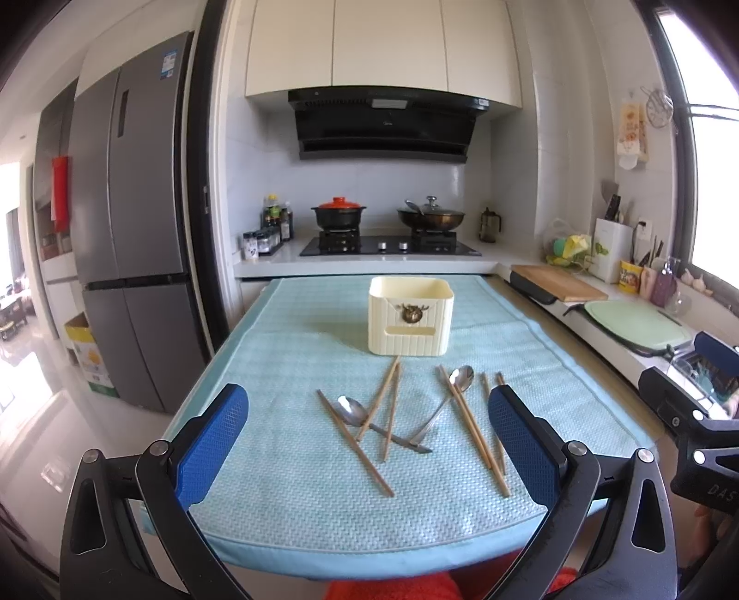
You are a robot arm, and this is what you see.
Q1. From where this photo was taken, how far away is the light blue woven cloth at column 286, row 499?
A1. 274 millimeters

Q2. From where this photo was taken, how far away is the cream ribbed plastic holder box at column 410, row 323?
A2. 542 millimeters

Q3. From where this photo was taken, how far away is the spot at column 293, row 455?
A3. 341 millimeters

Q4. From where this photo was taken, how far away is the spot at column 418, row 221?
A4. 1202 millimeters

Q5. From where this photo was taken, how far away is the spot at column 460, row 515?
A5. 251 millimeters

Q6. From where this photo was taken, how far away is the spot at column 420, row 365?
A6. 536 millimeters

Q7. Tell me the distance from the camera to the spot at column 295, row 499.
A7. 275 millimeters

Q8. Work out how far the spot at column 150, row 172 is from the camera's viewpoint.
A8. 787 millimeters

